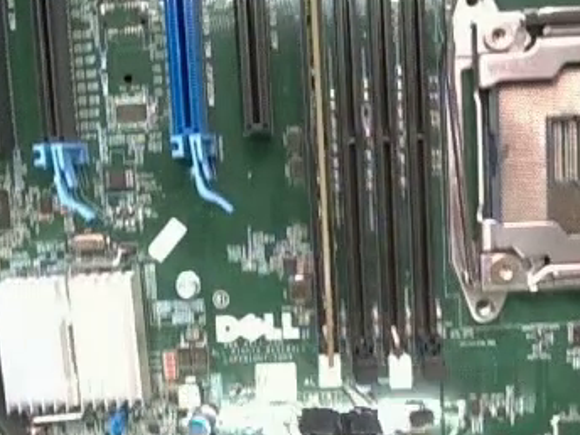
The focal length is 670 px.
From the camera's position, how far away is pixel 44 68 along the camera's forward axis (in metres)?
0.203

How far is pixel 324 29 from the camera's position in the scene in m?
0.203

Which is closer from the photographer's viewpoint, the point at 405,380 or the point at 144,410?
the point at 405,380

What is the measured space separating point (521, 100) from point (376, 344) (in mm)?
86

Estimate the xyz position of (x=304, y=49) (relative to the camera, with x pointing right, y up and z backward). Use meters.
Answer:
(0.004, 0.051, -0.204)

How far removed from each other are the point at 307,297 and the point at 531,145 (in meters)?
0.083

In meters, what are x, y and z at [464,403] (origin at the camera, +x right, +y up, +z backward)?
(0.056, -0.060, -0.211)

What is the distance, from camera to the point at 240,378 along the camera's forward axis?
21.3 centimetres

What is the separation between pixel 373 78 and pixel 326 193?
38 millimetres

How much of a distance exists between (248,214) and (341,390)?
63mm

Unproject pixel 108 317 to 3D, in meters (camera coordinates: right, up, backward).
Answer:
(-0.057, -0.031, -0.207)

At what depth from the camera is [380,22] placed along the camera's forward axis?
20.2 centimetres

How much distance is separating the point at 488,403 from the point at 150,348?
0.361ft

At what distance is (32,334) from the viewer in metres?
0.208

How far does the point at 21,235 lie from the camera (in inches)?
8.38

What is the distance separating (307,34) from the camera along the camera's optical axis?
20.4 cm

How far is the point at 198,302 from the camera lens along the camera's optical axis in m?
0.212

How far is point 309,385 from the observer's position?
0.696 ft
